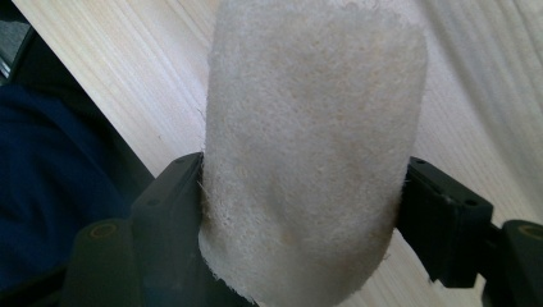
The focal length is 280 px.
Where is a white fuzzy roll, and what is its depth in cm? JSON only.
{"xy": [318, 62], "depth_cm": 6.0}
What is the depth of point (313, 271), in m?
0.077
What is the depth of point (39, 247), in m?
0.241
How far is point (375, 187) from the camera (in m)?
0.072
